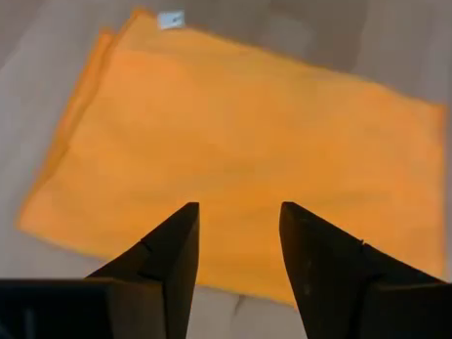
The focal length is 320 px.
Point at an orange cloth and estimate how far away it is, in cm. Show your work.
Position in the image: (206, 122)
Edges: (63, 117), (444, 233)
Span in pixels = √((444 - 63)² + (233 - 117)²) = 398 px
True span ≈ 31.6 cm
Distance from the camera = focal length · true span / span in pixels = 320 · 31.6 / 398 = 25.4 cm
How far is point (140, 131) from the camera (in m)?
0.247
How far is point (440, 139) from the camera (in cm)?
28.1
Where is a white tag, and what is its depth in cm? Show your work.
Position in the image: (170, 18)
Edges: (157, 21), (183, 19)
Span in pixels = √((183 - 157)² + (21 - 19)²) = 26 px
True span ≈ 2.4 cm
Distance from the camera = focal length · true span / span in pixels = 320 · 2.4 / 26 = 29.5 cm
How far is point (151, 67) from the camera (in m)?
0.267
